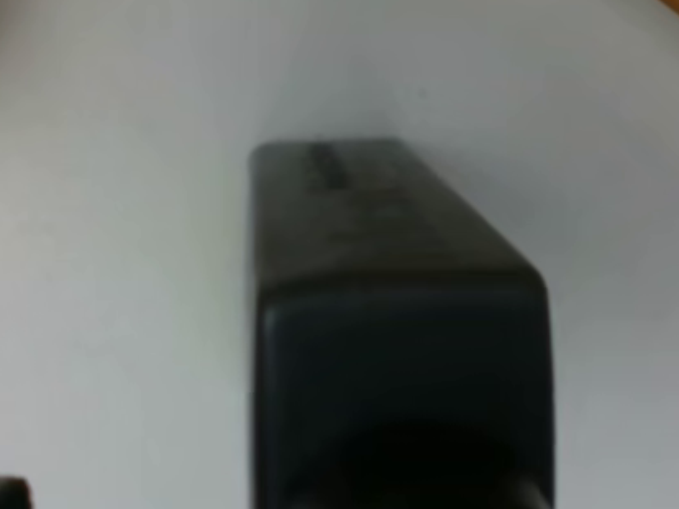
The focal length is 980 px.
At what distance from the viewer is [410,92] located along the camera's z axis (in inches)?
8.20

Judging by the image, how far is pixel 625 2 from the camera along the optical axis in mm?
210

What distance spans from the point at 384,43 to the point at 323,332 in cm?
11.0

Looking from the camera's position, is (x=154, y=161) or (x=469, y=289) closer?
(x=469, y=289)

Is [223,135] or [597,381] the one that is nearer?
[223,135]

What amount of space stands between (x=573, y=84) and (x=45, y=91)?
109mm

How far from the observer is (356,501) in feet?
0.331

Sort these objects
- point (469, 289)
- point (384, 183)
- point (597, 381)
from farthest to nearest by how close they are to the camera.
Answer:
point (597, 381), point (384, 183), point (469, 289)

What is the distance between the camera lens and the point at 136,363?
215 millimetres

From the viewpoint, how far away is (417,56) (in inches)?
8.14

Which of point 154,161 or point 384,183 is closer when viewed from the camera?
point 384,183

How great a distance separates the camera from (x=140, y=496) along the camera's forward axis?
8.76 inches

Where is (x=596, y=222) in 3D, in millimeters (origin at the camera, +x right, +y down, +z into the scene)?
(58, -7, 221)

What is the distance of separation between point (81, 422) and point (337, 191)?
0.311ft

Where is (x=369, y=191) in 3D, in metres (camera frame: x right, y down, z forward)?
(0.005, -0.010, 0.154)

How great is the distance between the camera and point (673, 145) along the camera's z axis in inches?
8.61

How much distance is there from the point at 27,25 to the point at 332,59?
60 millimetres

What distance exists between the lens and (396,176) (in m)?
0.167

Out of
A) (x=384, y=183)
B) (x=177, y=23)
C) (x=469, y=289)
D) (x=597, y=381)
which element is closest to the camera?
(x=469, y=289)

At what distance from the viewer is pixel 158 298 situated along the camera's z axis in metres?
0.212

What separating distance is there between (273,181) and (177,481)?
8.6 cm

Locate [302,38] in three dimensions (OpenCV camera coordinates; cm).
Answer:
(-0.7, -4.4, 20.3)

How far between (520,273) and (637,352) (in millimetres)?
128
